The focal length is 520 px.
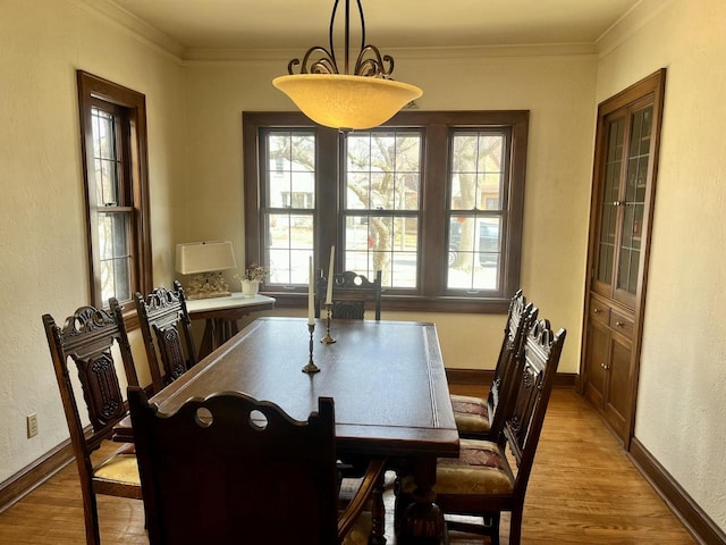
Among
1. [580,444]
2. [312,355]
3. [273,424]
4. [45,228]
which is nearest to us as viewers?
[273,424]

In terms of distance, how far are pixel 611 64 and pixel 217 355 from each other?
3.25 metres

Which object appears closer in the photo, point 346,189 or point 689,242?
point 689,242

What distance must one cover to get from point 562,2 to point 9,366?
3.57 metres

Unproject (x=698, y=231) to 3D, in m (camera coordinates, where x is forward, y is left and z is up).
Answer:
(2.45, -1.59, 0.20)

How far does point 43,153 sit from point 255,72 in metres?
1.92

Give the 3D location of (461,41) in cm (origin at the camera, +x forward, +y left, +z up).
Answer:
(380, -72, 169)

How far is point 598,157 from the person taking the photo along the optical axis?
3816 millimetres

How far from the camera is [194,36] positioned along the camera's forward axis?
382 cm

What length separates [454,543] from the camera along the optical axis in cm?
228

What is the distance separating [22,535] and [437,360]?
1972 millimetres

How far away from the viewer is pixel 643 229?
9.84 ft

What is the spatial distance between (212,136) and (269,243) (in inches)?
38.4

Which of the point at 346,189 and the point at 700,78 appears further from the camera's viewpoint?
the point at 346,189

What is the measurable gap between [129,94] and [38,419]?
81.2 inches

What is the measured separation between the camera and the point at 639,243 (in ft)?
10.3

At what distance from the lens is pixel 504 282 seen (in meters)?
4.17

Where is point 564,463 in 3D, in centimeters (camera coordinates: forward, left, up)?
(295, -115, -109)

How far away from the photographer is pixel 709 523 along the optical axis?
2223mm

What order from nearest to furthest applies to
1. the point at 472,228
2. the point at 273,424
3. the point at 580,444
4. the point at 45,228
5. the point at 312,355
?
the point at 273,424
the point at 312,355
the point at 45,228
the point at 580,444
the point at 472,228

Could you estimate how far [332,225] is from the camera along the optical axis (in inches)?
167

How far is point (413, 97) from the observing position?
211cm

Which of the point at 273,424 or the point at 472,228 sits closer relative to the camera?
the point at 273,424
